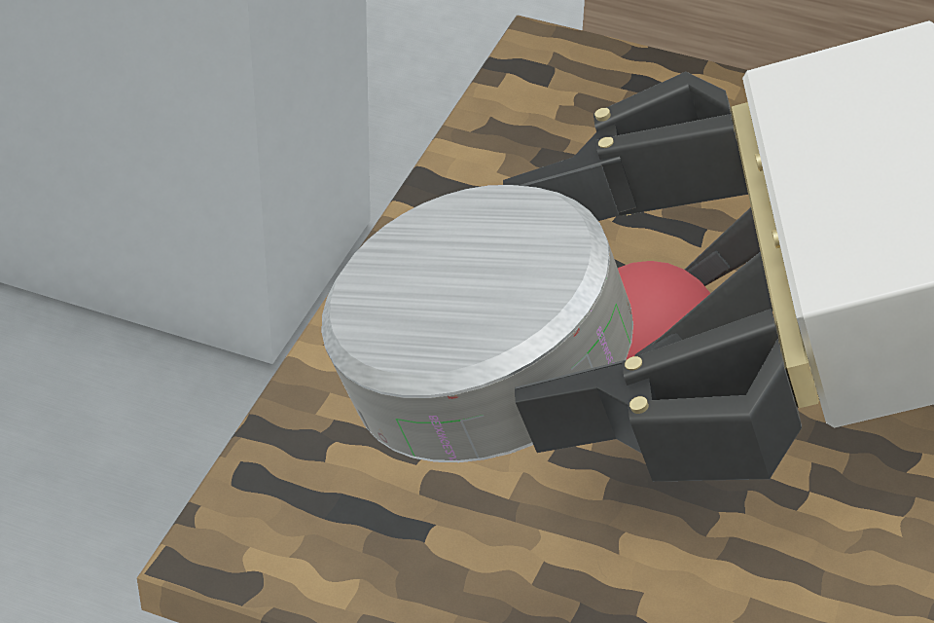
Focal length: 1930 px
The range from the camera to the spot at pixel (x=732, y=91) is 1.26 metres.
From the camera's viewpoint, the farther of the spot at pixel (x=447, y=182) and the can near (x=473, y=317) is the spot at pixel (x=447, y=182).
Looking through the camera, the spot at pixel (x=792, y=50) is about 1.49 metres away.
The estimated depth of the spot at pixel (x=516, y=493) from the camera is 1.00 metres.
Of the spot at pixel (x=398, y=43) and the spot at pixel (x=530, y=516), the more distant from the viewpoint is the spot at pixel (x=398, y=43).
